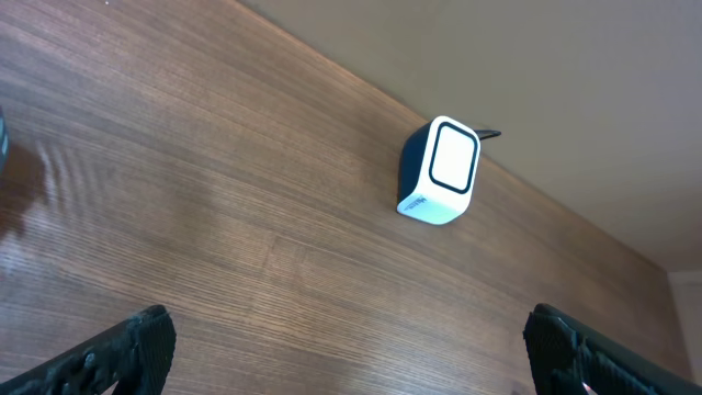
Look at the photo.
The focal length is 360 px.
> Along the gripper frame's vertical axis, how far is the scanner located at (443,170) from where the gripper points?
It's 0.096 meters down in the gripper's frame.
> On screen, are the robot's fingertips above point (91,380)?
Yes.
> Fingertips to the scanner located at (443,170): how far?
Distance is 0.385 meters.
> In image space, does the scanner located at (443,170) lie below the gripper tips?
No.
